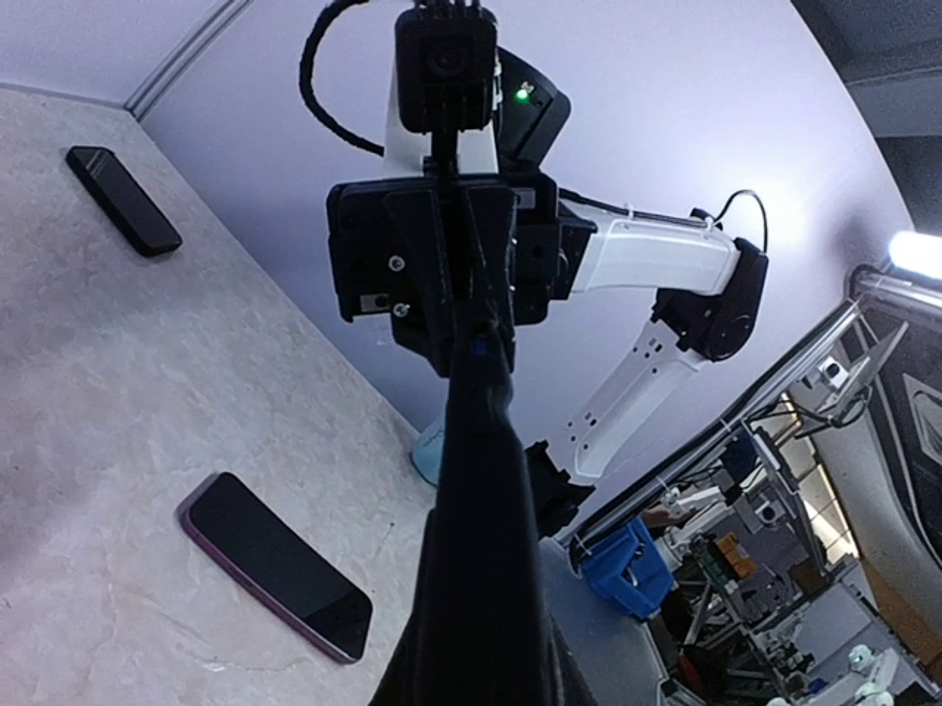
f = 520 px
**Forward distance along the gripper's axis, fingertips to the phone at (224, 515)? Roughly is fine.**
That'd be 16 centimeters.

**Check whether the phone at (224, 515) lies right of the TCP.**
no

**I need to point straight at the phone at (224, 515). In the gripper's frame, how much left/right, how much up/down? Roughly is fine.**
Move the gripper 16 centimeters left and 13 centimeters down.

